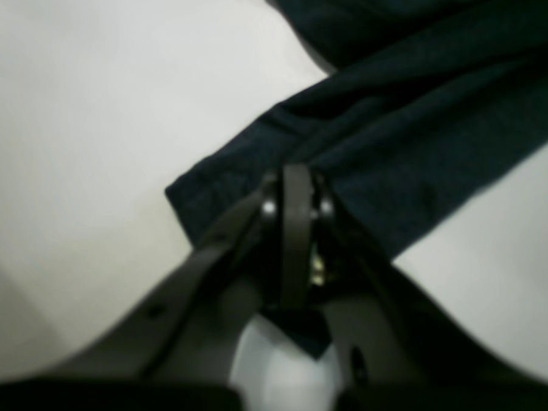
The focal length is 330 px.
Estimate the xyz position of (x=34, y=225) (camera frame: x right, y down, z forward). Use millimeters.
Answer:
(-114, 10, 163)

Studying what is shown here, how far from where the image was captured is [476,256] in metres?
0.127

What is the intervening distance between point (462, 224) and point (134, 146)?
142 mm

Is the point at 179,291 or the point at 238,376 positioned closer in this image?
the point at 179,291

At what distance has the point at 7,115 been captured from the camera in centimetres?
16.1

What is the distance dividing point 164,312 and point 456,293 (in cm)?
11.7

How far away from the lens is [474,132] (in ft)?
0.407

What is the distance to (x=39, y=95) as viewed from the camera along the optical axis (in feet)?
0.515

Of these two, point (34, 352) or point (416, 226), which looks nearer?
point (416, 226)

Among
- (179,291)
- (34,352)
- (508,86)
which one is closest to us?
(179,291)

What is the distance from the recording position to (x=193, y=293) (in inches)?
2.59

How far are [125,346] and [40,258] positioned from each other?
141 millimetres

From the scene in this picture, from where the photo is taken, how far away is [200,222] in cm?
13.5

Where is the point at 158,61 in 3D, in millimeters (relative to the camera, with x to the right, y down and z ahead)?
(-49, -62, 145)

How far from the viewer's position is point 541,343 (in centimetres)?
12.6

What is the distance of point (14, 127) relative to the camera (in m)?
0.161

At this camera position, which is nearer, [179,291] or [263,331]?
[179,291]

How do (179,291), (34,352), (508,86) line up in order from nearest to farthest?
(179,291), (508,86), (34,352)

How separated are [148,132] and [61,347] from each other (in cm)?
11.4

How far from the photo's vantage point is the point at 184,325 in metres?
0.059

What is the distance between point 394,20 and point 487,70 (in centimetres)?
4.0

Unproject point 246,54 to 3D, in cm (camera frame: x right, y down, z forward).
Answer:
(-1.1, -6.2, 13.7)

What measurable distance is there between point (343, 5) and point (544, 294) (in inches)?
5.41
